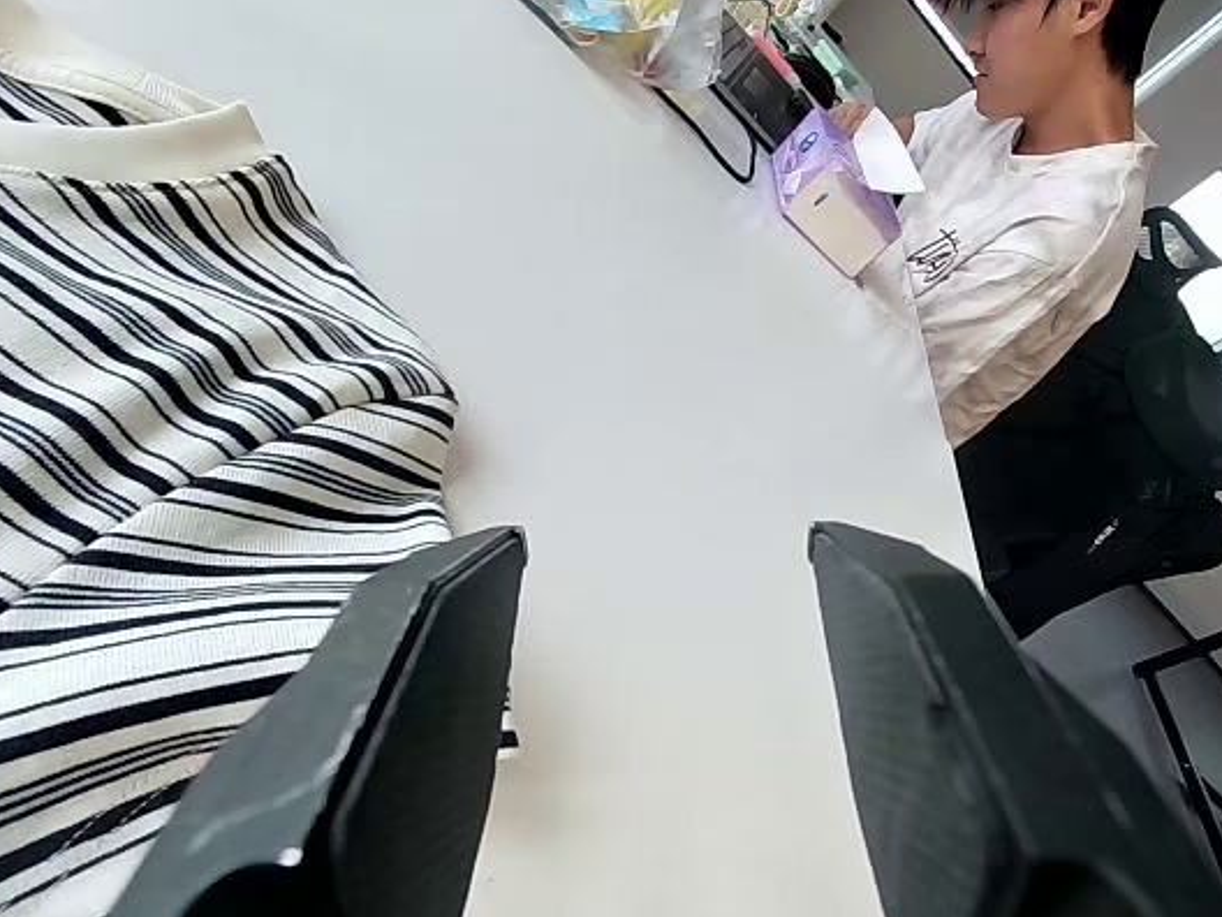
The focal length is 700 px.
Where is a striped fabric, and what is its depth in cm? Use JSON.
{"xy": [195, 429], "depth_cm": 15.8}
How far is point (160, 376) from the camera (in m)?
0.158
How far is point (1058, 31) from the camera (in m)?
0.799
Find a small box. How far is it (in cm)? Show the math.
Position in the image: (827, 197)
Endpoints: (785, 141), (881, 248)
Span in the image = √((881 - 785)² + (248 - 141)²) = 144 px
Physical span ≈ 14.2 cm
Depth = focal length · physical span / span in the image = 700 · 14.2 / 144 = 69.0 cm
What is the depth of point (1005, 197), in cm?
85.2
